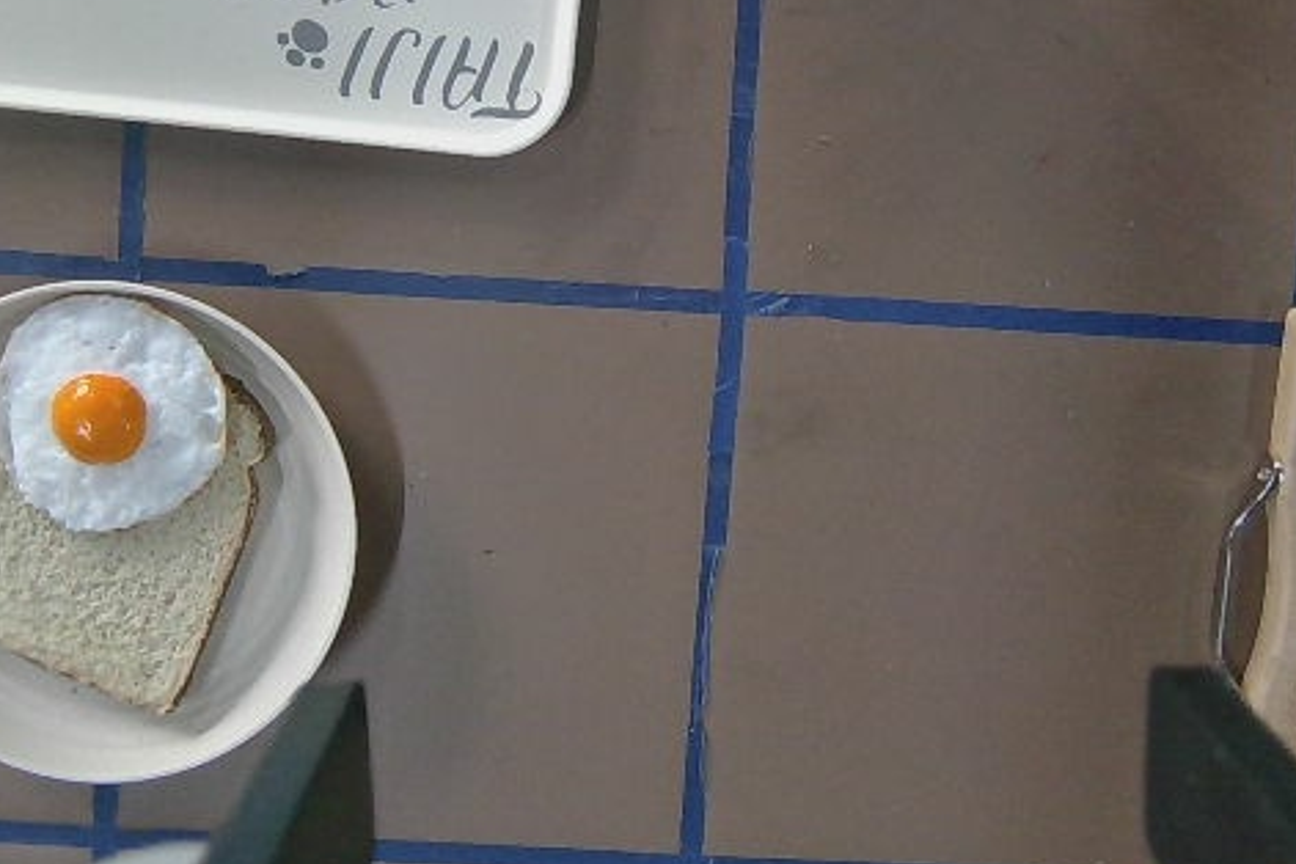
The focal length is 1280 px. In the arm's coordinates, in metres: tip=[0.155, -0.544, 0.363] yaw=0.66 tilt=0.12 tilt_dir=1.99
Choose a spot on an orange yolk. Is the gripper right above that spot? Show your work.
Orange yolk: pixel (94, 408)
Where the gripper would land: (664, 389)
Offset right in the picture ≈ -0.214 m
Offset up in the picture ≈ 0.002 m
Picture right, in the arm's axes = (cos(yaw), sin(yaw)) = (cos(0.66), sin(0.66)) = (0.790, 0.613)
Picture up, in the arm's axes = (-sin(yaw), cos(yaw)) = (-0.613, 0.790)
Move = offset right × picture right + offset up × picture up = -0.214 × (0.790, 0.613) + 0.002 × (-0.613, 0.790) = (-0.170, -0.130) m
New position = tip + move = (0.155, -0.544) + (-0.170, -0.130) = (-0.015, -0.674) m
Distance to move = √((-0.170)² + (-0.130)²) = 0.214 m
Lined up (within 0.02 m)? 0.214 ≥ 0.02, so no
